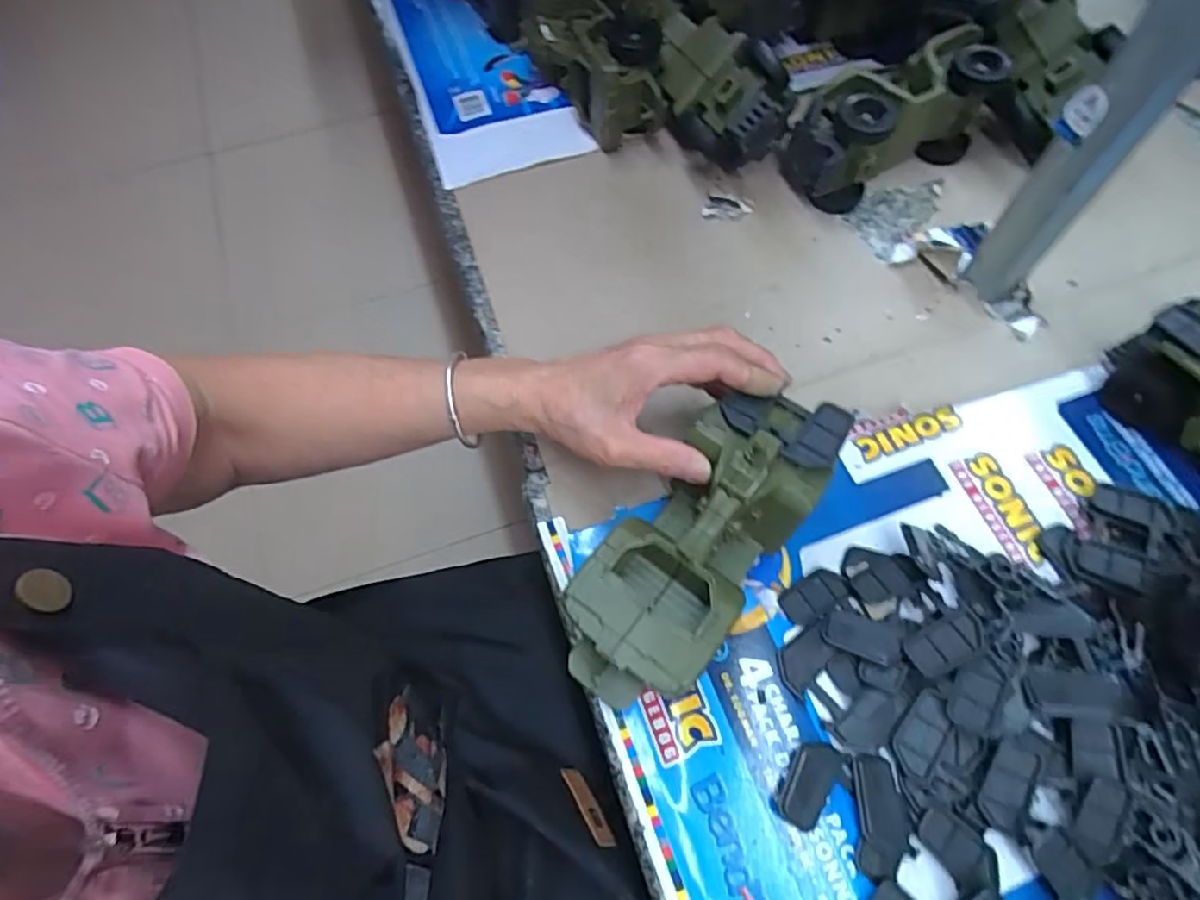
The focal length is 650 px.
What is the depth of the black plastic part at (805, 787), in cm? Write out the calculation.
Opposite edges: (829, 744), (786, 821)
Real size ≈ 4.6 cm
Size in pixels = √((829 - 786)² + (821 - 744)²) = 88 px
Depth = focal length × real size / size in pixels = 650 × 4.6 / 88 = 34.0 cm
